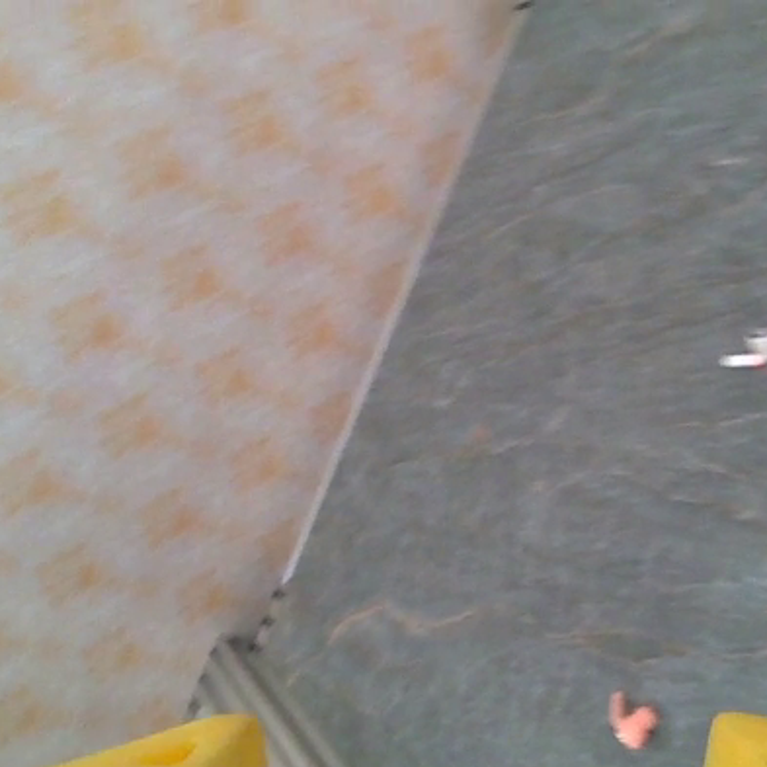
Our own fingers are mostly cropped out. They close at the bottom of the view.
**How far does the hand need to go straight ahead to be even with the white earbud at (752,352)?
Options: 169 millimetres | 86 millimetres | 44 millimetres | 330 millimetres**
330 millimetres

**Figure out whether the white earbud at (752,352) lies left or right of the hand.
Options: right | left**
right

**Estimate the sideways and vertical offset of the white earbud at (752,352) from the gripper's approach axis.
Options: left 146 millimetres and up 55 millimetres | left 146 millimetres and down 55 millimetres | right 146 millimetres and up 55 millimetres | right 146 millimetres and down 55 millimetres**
right 146 millimetres and down 55 millimetres

